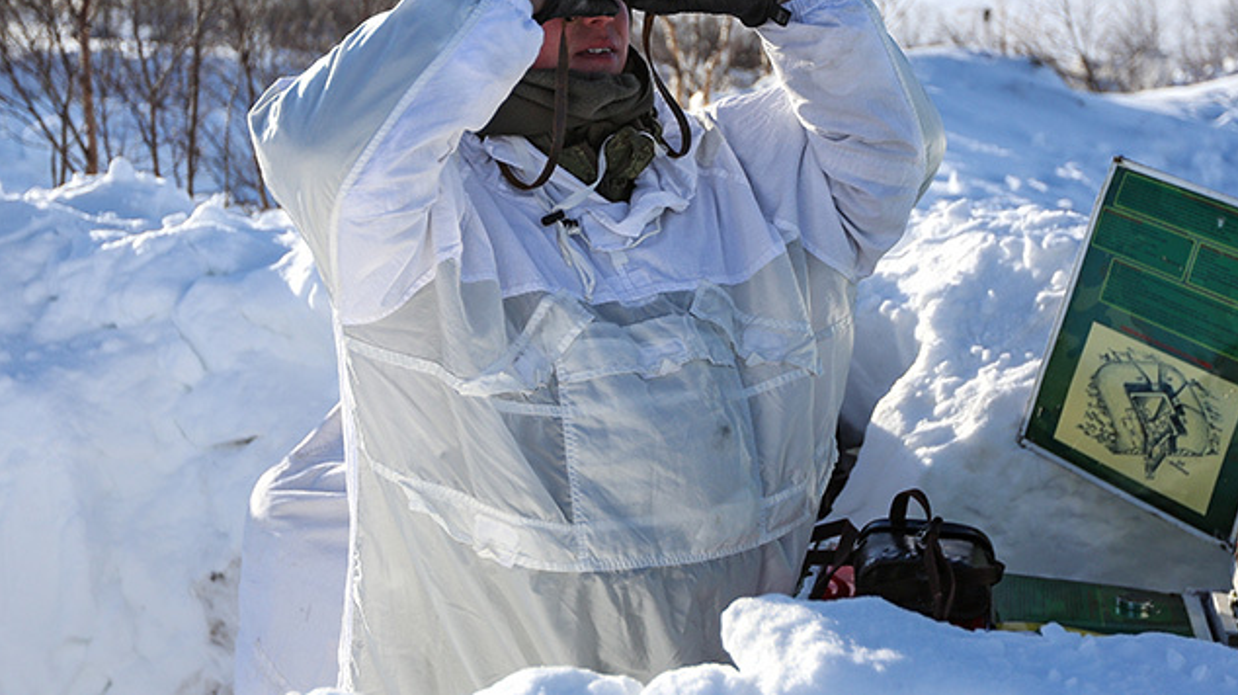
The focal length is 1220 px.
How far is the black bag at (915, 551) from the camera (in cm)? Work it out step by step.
Endpoints: (811, 535), (1004, 571)
Actual span ≈ 27.5 cm
Span in the image = √((1004 − 811)² + (571 − 535)²) = 196 px
Depth = focal length × actual span ÷ span in the image = 1220 × 27.5 ÷ 196 = 171.2 cm
